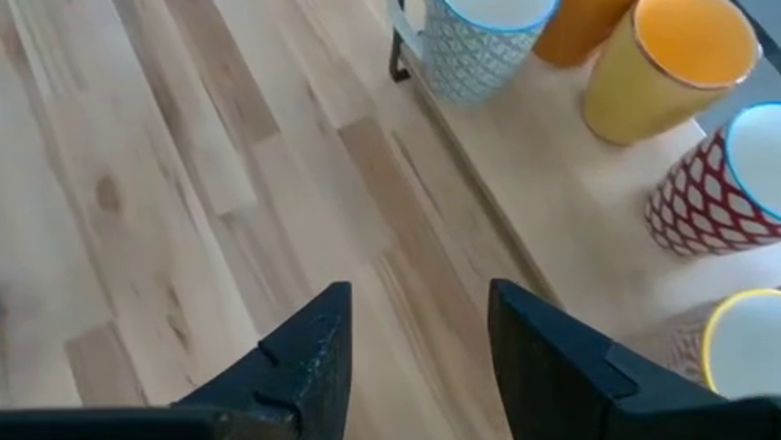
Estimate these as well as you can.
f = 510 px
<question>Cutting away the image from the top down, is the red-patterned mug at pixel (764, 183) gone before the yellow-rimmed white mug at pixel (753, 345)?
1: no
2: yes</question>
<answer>2</answer>
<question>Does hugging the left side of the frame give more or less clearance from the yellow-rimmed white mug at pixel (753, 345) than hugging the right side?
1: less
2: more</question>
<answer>2</answer>
